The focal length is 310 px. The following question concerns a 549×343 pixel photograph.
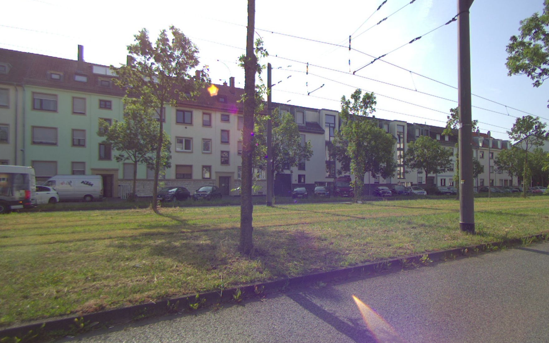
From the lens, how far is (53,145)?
30245mm

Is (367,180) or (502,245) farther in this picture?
(367,180)

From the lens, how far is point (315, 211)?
1302 centimetres

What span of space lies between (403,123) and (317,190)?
31.5 meters

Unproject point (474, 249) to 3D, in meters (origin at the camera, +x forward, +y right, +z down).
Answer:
(6.48, 4.32, 1.61)

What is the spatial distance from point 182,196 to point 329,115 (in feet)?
101

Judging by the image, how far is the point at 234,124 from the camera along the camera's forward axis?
39470 mm

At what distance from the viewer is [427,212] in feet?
41.9

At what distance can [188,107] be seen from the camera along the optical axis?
120 ft

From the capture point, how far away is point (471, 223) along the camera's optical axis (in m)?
8.89

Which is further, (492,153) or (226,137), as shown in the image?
(492,153)

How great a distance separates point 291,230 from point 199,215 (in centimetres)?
504

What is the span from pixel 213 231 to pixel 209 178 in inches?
1200

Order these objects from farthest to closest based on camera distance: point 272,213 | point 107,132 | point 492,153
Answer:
point 492,153 → point 107,132 → point 272,213

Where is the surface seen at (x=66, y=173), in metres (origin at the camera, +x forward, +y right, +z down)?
(28.22, -18.82, 0.18)

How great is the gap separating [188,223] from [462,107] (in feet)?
27.2

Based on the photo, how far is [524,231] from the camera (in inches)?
312

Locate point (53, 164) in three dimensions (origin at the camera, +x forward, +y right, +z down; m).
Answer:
(30.32, -21.48, -0.62)

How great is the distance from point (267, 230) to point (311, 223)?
1993mm

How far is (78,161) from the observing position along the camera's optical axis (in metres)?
31.3

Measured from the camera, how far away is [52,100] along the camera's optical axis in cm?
3448

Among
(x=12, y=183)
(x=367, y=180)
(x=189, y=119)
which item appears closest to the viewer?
(x=12, y=183)

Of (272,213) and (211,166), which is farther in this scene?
(211,166)
